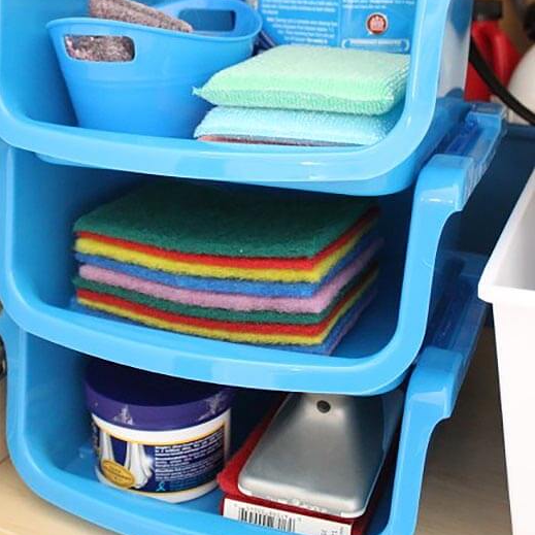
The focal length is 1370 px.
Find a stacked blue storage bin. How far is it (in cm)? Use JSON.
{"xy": [106, 161], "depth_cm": 75.9}
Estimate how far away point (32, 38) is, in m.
0.818
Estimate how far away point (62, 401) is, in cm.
89.3
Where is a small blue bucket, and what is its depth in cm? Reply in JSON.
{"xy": [157, 66], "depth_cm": 77.8}
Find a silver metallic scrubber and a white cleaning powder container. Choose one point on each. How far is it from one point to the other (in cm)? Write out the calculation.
Silver metallic scrubber: at (324, 452), depth ≈ 82.4 cm
White cleaning powder container: at (157, 431), depth ≈ 82.7 cm
Difference in the image plane ≈ 10.1 cm
Depth difference = 82.7 - 82.4 = 0.3 cm
Distance = sqrt(difference in the image plane^2 + depth difference^2) = sqrt(10.1^2 + 0.3^2) = 10.1 cm
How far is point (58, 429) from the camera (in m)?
0.887
